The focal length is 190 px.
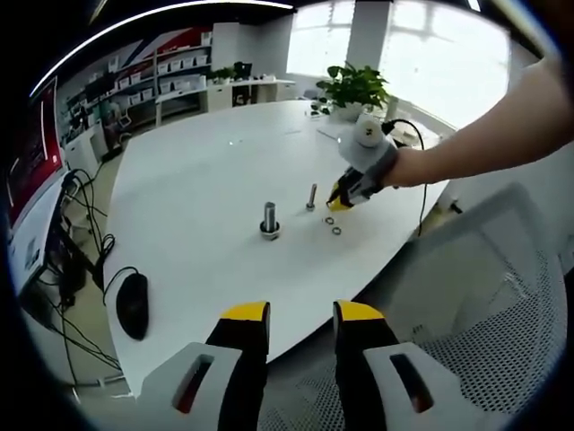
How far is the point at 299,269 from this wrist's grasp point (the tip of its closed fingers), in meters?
0.17

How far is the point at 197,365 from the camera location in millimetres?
47

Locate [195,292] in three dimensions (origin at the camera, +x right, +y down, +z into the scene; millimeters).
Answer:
(-157, 112, 242)

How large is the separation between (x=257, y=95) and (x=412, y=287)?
407.3cm

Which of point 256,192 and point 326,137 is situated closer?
point 256,192

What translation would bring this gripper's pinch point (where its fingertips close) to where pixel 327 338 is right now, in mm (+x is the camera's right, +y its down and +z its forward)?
(43, 119, 102)

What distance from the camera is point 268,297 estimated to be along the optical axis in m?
0.26

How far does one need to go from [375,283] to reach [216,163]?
500 mm

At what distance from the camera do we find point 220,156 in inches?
20.70

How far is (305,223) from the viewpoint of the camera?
1.206 feet

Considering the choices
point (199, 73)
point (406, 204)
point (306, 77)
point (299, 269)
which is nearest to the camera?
point (299, 269)

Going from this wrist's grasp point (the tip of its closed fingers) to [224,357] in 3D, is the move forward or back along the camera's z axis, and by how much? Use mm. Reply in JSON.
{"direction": "back", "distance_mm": 72}

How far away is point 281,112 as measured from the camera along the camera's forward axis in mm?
947

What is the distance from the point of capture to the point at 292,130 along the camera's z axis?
732mm

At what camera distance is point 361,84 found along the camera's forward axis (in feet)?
2.58

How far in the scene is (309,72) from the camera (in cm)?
298.3

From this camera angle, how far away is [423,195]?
0.51 meters

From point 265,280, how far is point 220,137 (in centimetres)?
59.3

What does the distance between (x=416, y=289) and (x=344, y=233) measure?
0.17 m

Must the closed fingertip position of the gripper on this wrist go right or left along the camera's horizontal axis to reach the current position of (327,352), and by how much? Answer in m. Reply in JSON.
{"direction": "right", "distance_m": 0.042}

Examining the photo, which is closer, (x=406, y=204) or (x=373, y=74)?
(x=406, y=204)

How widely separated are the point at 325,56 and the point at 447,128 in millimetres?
2496

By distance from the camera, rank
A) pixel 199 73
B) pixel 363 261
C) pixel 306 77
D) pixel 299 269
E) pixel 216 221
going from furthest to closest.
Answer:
1. pixel 199 73
2. pixel 306 77
3. pixel 216 221
4. pixel 363 261
5. pixel 299 269

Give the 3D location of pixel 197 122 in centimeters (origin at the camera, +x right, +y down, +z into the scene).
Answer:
(-52.4, -49.4, 78.7)

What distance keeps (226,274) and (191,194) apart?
0.769 feet

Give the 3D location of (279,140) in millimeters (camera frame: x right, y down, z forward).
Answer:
(-71, -279, 639)

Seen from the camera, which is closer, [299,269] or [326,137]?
[299,269]
